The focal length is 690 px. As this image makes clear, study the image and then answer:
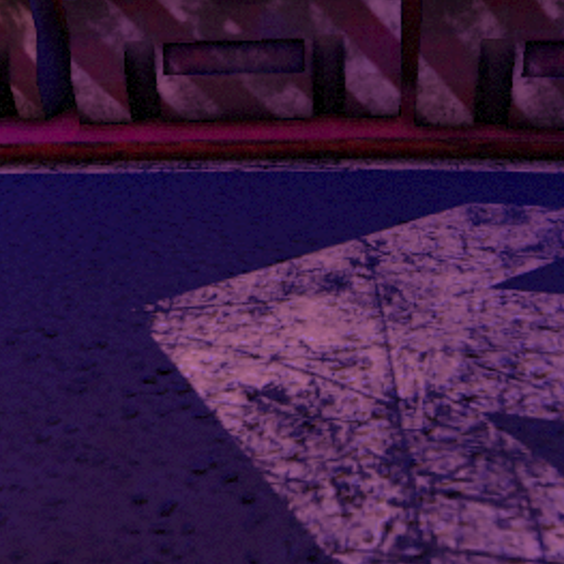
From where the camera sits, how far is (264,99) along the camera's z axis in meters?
5.28

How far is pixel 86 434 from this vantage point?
2484 mm

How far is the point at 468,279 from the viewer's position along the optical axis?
10.8 ft

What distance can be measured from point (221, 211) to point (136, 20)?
76.7 inches

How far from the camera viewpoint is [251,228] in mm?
3968

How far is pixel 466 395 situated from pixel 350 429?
1.56 feet

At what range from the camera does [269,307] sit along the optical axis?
3.18 meters

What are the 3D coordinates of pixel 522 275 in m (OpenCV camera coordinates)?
(1.18, -0.02, 3.30)

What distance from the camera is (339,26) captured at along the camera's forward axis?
5117 mm

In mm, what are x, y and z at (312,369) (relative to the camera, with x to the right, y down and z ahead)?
(127, 361, 2737)

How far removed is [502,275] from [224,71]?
9.52ft

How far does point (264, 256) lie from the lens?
365 centimetres

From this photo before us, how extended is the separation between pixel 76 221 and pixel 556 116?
128 inches

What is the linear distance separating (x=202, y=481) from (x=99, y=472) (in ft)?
1.18

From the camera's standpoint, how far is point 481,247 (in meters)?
3.58

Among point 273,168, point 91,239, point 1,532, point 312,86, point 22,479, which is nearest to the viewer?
point 1,532

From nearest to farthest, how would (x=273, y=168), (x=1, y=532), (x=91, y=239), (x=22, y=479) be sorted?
1. (x=1, y=532)
2. (x=22, y=479)
3. (x=91, y=239)
4. (x=273, y=168)

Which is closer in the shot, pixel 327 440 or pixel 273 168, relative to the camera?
pixel 327 440

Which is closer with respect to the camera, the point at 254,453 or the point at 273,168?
the point at 254,453

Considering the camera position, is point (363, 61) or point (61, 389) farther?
point (363, 61)

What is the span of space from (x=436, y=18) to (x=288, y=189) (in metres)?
1.62

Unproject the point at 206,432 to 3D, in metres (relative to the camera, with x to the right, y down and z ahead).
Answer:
(-0.26, 0.55, 2.45)

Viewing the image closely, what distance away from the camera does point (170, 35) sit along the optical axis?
5.26 m
